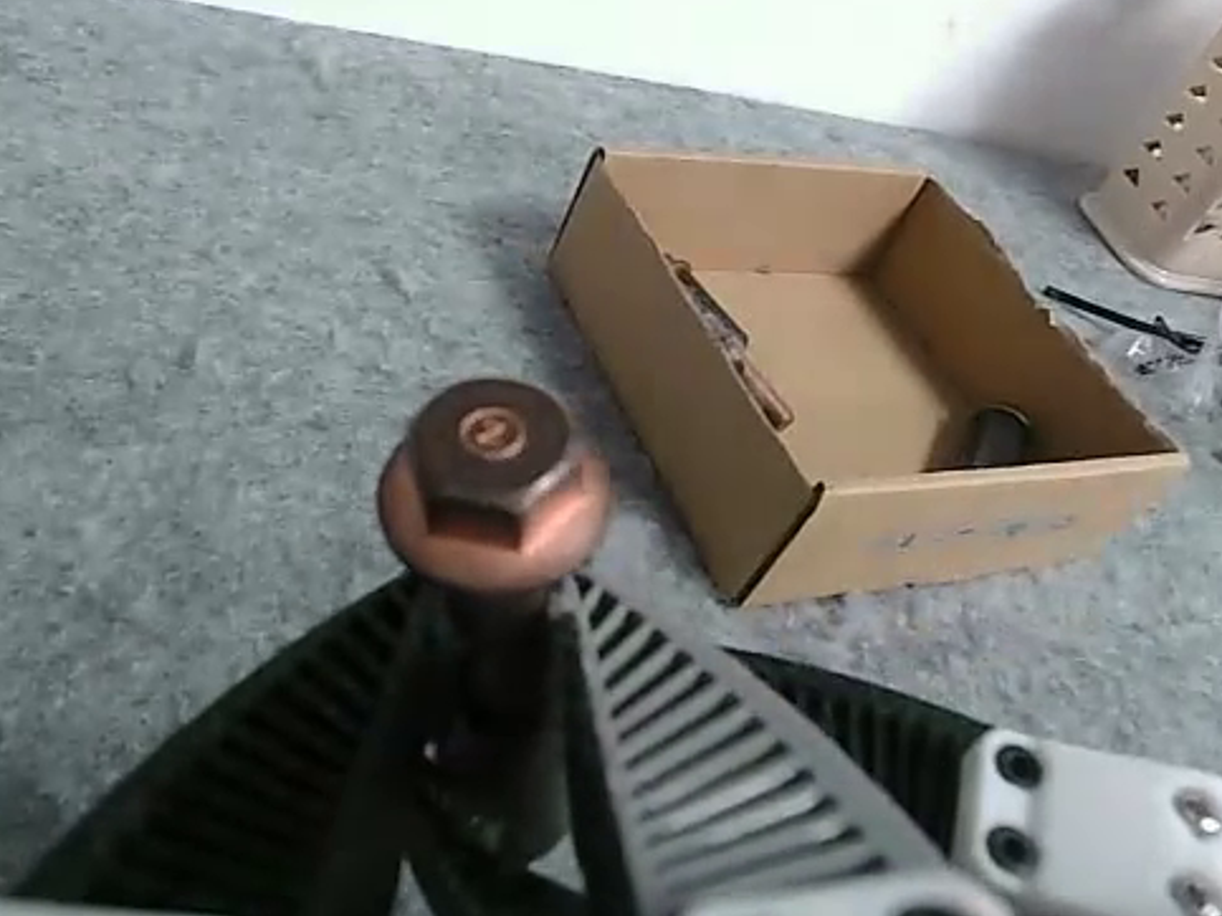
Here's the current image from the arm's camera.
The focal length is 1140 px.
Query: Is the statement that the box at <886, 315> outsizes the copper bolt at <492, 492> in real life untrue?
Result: No
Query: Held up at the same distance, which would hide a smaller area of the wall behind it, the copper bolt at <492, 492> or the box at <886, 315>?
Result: The copper bolt
